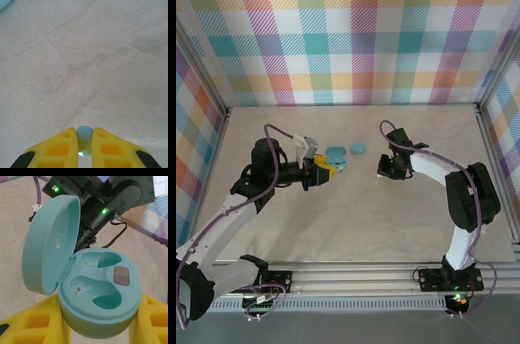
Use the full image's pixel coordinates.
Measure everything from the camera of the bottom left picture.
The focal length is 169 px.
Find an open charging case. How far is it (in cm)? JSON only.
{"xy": [101, 288], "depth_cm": 8.3}
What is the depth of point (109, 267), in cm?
9.3
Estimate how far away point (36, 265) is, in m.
0.067
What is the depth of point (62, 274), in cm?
8.9
